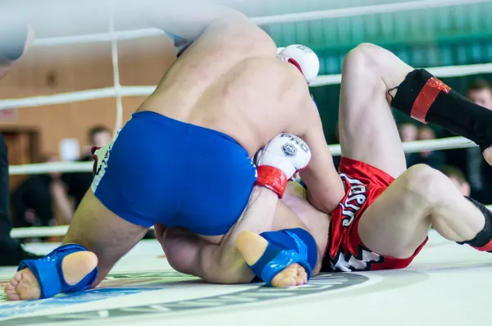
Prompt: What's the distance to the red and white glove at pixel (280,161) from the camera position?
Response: approximately 2.83m

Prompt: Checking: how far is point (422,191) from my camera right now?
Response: approximately 2.74m

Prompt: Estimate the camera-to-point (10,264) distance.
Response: approximately 3.98m

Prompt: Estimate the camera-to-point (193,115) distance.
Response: approximately 2.74m

